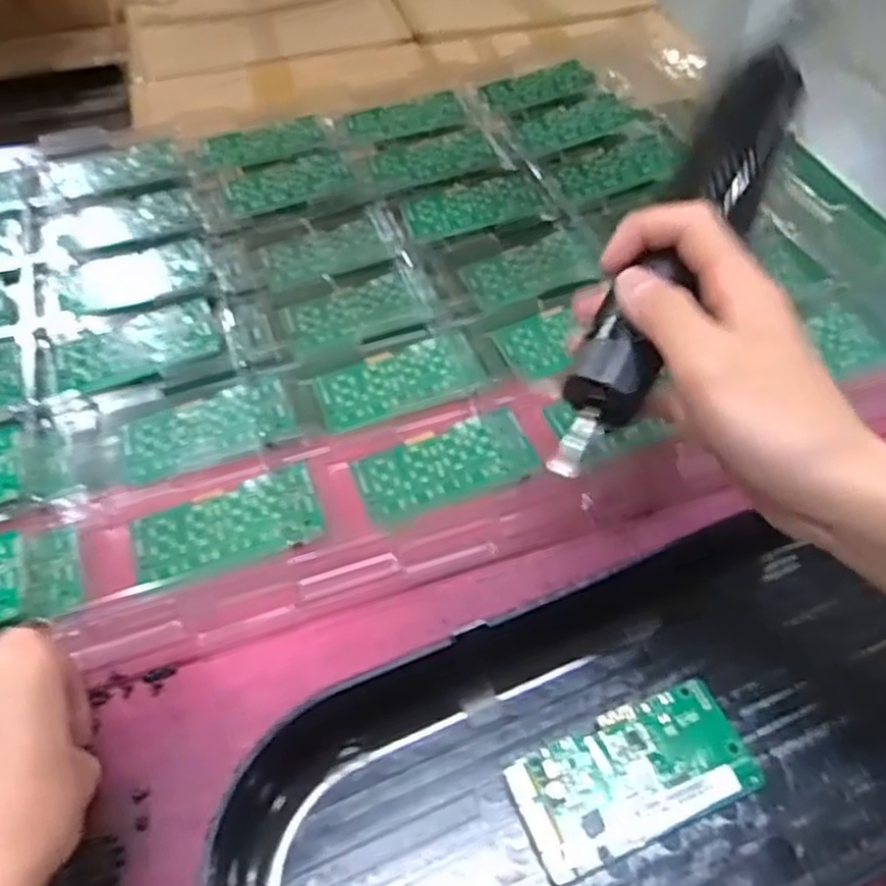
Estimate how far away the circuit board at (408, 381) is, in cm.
47.1
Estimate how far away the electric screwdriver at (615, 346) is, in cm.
33.7
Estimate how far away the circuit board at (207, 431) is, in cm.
44.8
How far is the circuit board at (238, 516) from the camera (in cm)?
40.5
